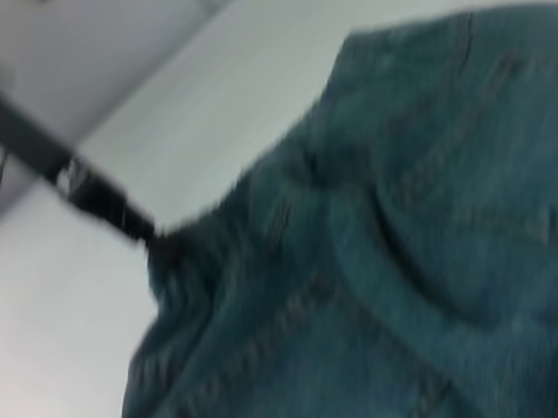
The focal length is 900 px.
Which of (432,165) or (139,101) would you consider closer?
(432,165)

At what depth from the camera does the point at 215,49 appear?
0.834 m

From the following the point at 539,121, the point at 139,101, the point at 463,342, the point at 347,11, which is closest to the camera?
the point at 463,342

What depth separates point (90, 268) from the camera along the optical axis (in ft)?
2.262

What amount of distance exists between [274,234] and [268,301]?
0.044 m

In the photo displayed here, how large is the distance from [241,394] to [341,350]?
0.061 meters

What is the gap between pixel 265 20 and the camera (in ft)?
2.643

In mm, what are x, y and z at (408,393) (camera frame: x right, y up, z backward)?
(57, -81, -405)

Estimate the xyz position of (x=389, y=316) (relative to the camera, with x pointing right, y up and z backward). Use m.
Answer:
(0.053, -0.051, -0.437)

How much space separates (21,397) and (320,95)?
0.955ft

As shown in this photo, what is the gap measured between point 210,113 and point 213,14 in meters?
0.190

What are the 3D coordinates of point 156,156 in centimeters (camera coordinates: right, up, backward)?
(-10.2, 4.4, -75.3)

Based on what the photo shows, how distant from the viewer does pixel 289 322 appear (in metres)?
0.491

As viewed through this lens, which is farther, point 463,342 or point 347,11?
point 347,11

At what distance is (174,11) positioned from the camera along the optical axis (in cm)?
87.6

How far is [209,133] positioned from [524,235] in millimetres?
348

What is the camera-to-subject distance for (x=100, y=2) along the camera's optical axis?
839mm

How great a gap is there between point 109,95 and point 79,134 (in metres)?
0.048

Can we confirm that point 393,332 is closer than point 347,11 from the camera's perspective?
Yes

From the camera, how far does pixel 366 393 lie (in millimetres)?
423

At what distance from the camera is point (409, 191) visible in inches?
19.48

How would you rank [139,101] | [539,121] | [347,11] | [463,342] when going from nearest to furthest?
[463,342] → [539,121] → [347,11] → [139,101]

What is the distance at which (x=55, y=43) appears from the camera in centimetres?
83.7
